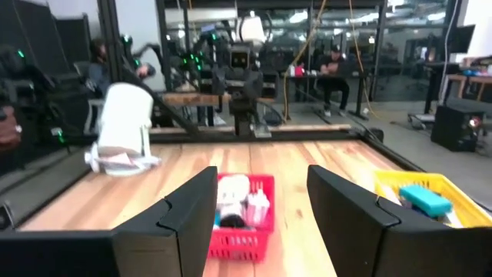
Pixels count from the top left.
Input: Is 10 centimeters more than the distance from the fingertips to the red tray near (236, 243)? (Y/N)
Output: N.
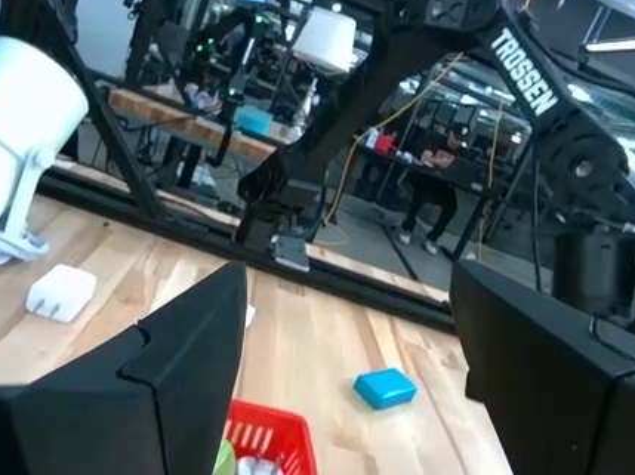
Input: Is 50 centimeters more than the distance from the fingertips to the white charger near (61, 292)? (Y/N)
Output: Y.
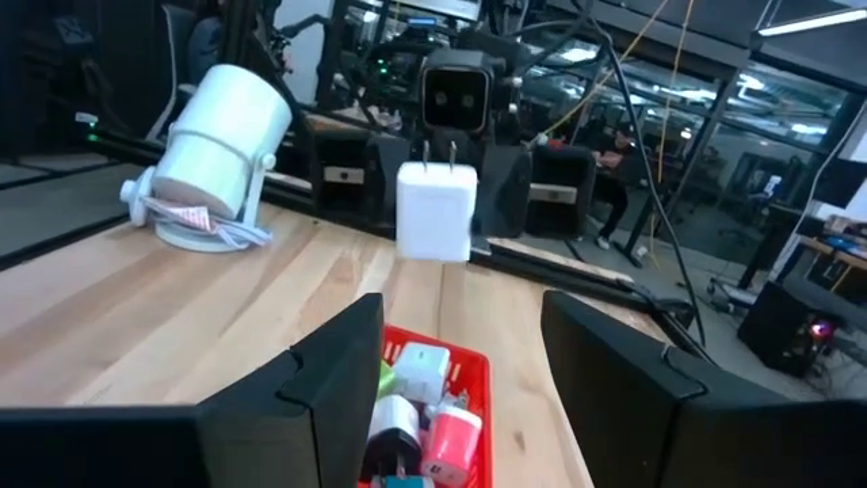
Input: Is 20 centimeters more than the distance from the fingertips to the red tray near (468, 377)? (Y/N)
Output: N.
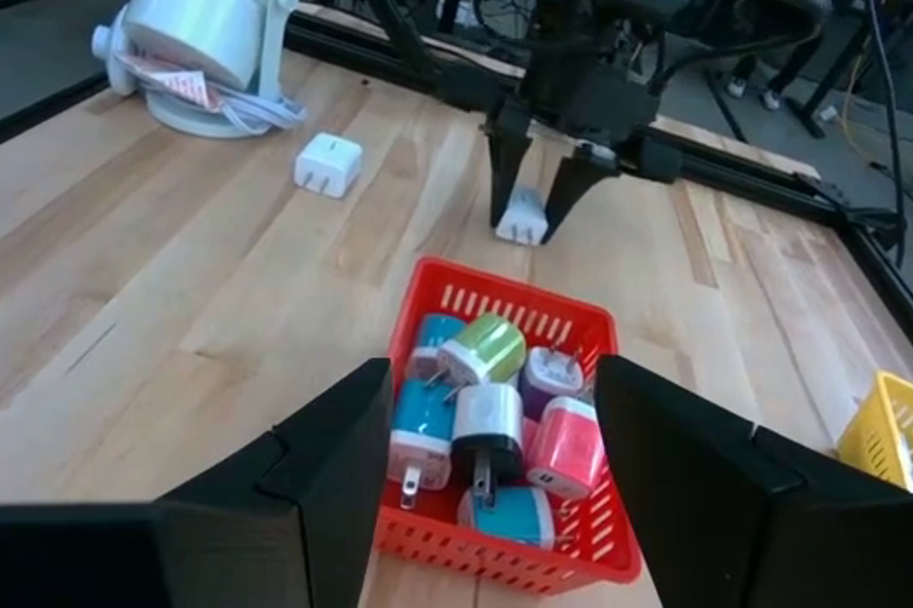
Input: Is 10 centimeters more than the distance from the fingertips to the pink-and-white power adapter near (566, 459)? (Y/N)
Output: N.
